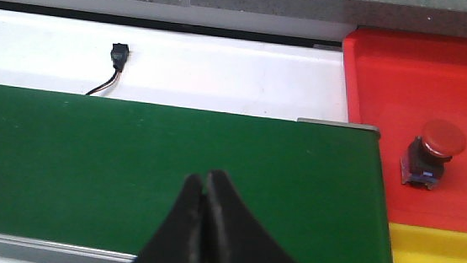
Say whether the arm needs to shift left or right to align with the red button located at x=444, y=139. Right.
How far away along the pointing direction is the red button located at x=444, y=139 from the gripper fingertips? Roughly 0.242 m.
